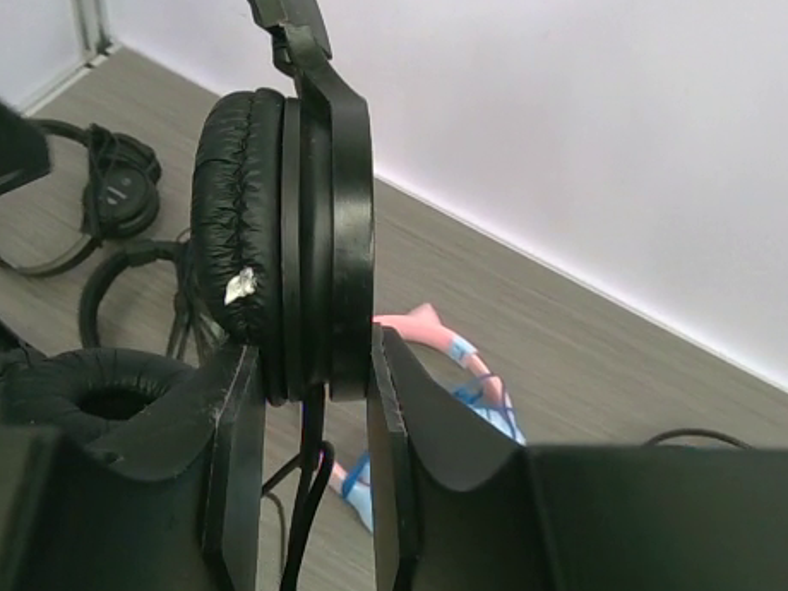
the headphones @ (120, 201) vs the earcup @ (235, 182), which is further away the headphones
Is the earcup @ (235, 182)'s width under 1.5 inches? yes
